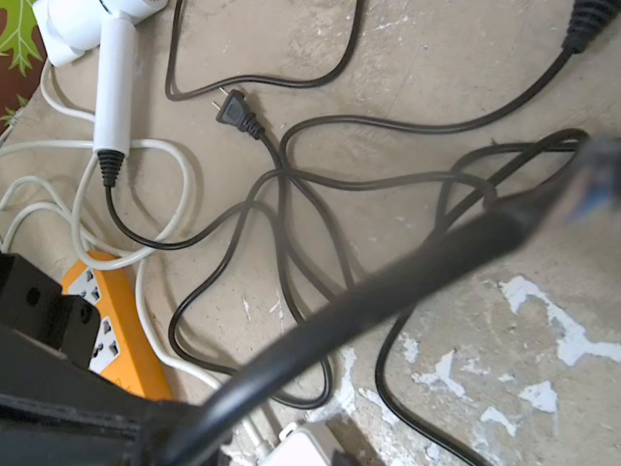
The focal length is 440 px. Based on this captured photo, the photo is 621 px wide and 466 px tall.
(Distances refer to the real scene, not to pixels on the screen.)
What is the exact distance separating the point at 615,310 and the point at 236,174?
24.1 centimetres

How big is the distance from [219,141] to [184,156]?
1.28 inches

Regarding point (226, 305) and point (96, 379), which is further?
point (226, 305)

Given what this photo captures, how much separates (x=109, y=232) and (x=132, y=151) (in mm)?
76

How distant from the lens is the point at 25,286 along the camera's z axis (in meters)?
0.148

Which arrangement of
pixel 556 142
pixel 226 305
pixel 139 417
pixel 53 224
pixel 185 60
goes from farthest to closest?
pixel 53 224 > pixel 185 60 > pixel 226 305 > pixel 556 142 > pixel 139 417

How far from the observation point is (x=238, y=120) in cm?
34.3

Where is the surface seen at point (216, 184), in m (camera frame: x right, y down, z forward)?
(-0.079, -0.037, 0.355)

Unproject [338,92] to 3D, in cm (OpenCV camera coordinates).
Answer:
(1.8, -9.5, 32.8)

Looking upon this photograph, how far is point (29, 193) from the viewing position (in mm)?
464

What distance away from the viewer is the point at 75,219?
36.9cm

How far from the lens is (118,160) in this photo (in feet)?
1.241

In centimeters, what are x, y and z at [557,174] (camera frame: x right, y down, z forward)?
(12.3, -2.8, 25.6)

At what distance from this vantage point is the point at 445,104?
0.976 ft

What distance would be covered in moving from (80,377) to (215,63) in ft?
1.077

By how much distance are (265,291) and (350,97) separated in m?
0.142

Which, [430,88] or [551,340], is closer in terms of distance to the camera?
[551,340]

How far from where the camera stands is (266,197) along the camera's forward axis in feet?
1.092

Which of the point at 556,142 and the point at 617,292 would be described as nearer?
the point at 617,292

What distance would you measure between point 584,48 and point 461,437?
201 mm

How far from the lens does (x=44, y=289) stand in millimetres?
157

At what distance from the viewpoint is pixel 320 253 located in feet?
1.007

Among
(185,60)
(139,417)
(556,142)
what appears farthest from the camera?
(185,60)
